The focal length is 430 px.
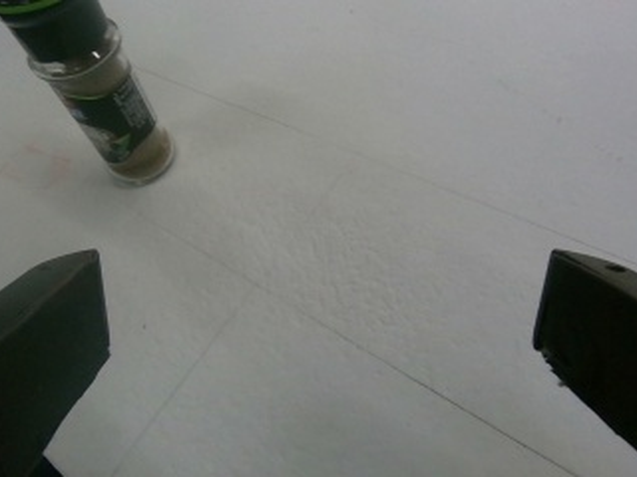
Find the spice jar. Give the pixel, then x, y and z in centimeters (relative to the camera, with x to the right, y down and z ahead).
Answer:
(94, 94), at (-10.0, -6.5, 18.4)

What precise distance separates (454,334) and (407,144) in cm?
10.8

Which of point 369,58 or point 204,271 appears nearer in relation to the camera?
point 204,271

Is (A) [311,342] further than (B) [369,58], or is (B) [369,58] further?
(B) [369,58]

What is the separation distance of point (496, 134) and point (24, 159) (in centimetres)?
28.1

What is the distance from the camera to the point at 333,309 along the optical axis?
0.193 meters

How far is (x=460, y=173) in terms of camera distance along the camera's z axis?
226mm

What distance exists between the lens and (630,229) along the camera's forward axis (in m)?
0.203

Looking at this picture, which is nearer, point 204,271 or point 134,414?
point 134,414

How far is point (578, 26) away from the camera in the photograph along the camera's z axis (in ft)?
0.909

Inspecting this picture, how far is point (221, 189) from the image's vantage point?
0.233 meters

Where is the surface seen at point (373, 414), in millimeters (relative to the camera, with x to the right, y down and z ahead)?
(21, 68, 169)

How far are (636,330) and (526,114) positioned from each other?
198 mm

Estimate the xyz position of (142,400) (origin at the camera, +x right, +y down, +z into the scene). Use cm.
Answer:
(-7.4, 6.9, 17.6)

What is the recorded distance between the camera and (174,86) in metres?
0.283

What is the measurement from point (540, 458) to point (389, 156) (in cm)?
15.0

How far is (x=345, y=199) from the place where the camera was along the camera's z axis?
22.3 cm

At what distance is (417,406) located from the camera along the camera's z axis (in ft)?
0.556
